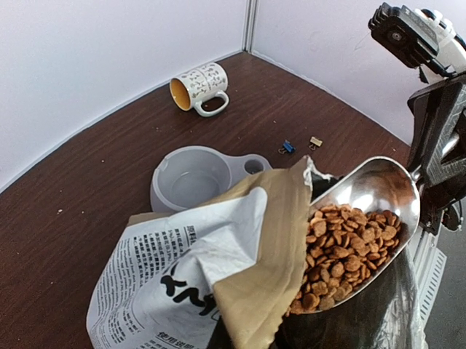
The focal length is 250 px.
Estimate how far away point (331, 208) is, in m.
0.13
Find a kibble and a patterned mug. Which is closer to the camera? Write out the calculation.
Kibble: pixel (348, 243), depth ≈ 12.1 cm
Patterned mug: pixel (200, 86), depth ≈ 51.9 cm
Comparison: 12.1 < 51.9
Closer: kibble
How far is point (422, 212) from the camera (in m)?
0.44
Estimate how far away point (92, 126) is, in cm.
52.2
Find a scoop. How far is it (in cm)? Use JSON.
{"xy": [375, 185], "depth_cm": 14.1}
